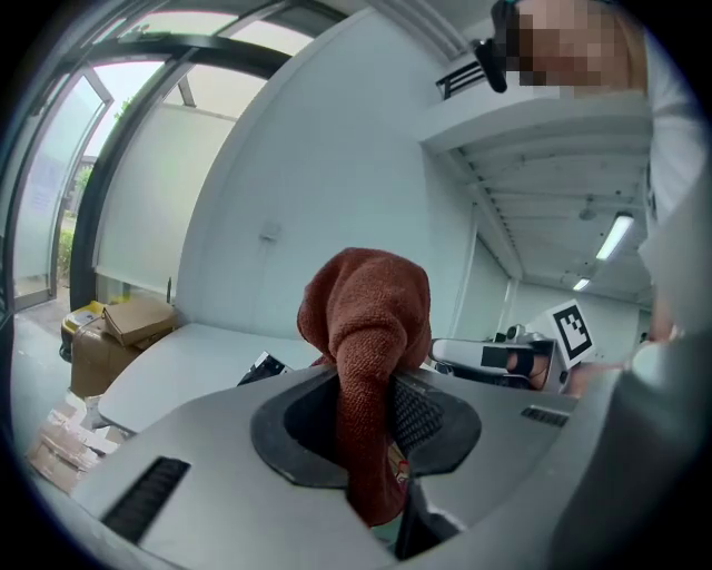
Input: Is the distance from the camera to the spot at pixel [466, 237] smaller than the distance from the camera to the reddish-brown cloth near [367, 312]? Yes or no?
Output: no
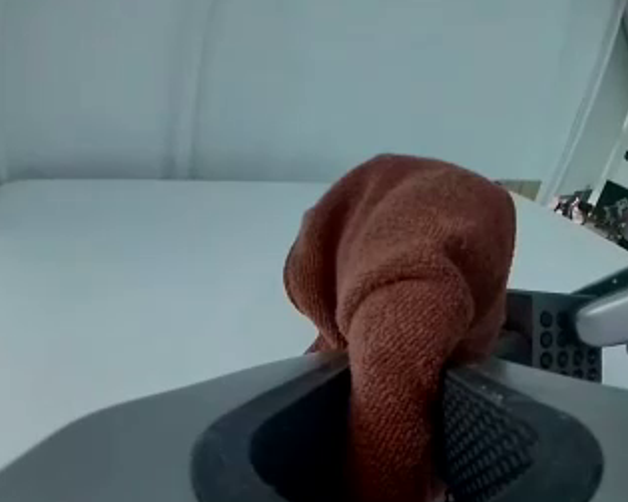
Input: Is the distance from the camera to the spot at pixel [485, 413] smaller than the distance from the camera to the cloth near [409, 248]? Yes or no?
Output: yes
